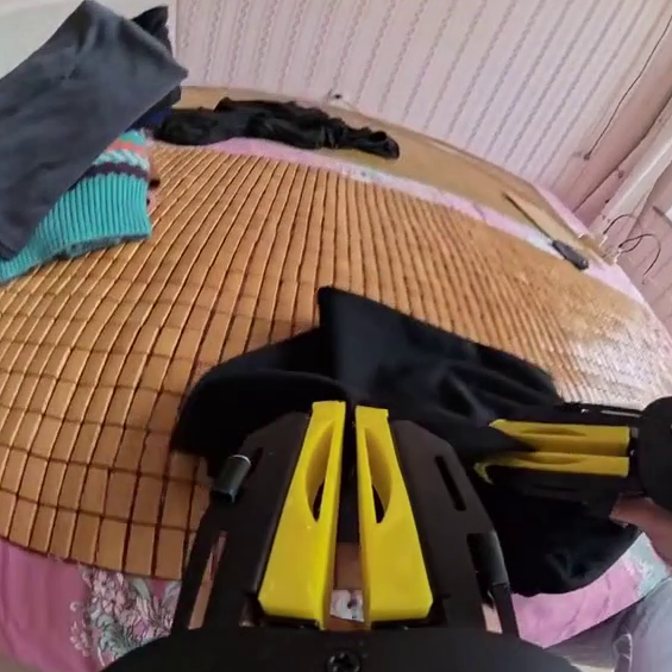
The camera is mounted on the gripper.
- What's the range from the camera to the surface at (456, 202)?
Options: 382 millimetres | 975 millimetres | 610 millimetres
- 975 millimetres
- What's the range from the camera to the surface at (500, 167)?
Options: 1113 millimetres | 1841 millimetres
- 1841 millimetres
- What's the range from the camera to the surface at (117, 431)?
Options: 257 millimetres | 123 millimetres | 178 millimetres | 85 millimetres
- 257 millimetres
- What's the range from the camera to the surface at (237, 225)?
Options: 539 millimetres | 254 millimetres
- 539 millimetres
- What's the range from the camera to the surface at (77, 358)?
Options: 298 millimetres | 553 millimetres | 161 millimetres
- 298 millimetres
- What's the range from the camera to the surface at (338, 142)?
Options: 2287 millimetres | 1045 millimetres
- 1045 millimetres
